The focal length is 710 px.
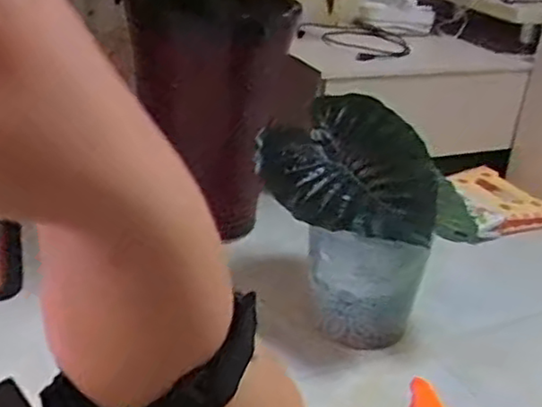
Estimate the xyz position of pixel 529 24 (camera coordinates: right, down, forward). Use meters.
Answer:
(0.671, -0.463, 1.839)

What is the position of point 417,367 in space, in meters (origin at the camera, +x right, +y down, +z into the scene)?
(0.260, 0.291, 1.264)

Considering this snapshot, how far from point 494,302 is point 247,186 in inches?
22.74

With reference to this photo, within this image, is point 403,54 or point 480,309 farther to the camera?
point 403,54

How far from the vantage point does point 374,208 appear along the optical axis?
3.885 feet

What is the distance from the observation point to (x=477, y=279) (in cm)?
139.3

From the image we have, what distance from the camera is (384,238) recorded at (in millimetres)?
1140

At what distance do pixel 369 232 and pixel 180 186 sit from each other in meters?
0.942

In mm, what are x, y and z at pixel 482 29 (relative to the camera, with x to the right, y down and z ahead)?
(553, -456, 1858)

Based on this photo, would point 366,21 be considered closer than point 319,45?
No

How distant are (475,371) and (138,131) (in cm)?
118.4

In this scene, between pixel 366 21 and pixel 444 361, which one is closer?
pixel 444 361

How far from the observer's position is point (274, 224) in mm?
1607

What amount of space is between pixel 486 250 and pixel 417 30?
2.728ft

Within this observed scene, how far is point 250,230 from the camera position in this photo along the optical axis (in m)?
1.613

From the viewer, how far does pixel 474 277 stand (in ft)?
4.571

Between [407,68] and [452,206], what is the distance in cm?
64.7

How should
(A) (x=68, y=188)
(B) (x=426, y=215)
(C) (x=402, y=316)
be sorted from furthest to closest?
(C) (x=402, y=316) → (B) (x=426, y=215) → (A) (x=68, y=188)

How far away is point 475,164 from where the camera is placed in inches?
76.10

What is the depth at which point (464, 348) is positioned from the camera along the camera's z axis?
130.9 centimetres

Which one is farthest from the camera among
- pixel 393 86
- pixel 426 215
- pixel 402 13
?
pixel 402 13

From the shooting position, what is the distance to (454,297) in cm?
135.8

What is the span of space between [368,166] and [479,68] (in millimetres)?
656
